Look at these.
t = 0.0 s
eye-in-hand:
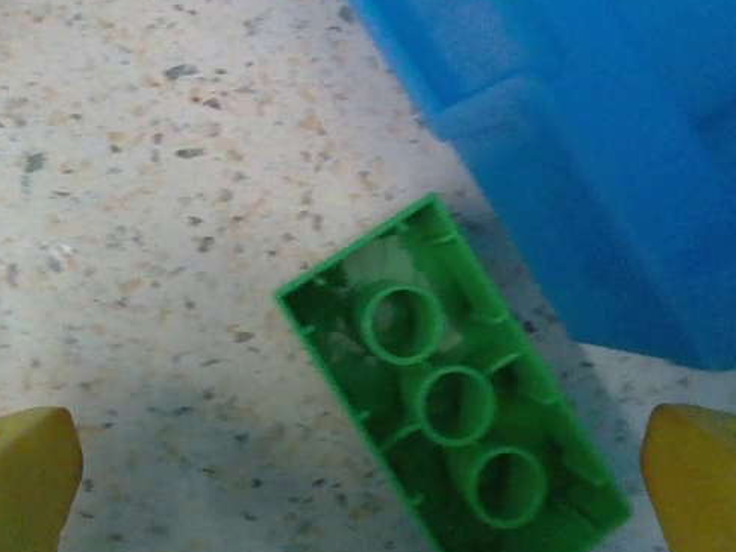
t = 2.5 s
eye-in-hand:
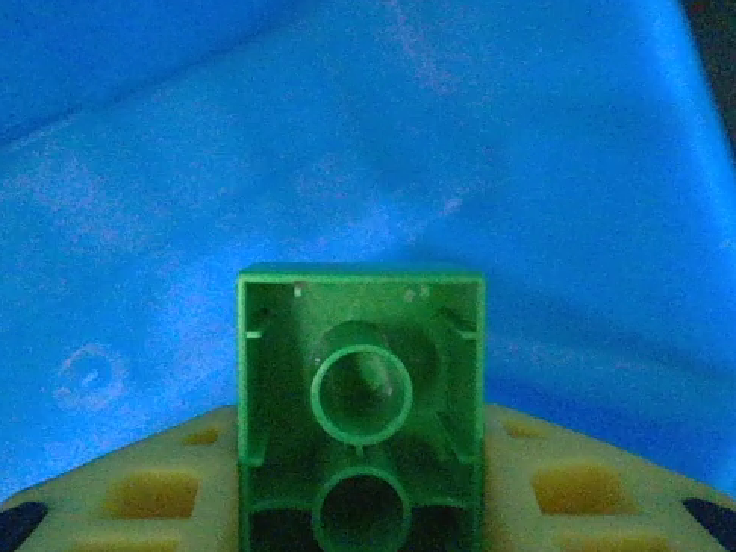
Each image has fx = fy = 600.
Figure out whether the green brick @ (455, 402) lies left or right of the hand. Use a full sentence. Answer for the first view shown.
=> The lateral correction needed for the green brick @ (455, 402) is to the right.
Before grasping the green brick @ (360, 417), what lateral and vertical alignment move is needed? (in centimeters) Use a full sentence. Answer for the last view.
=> Getting the TCP in line with the green brick @ (360, 417) takes 0.0 cm to the right and 1.5 cm up.
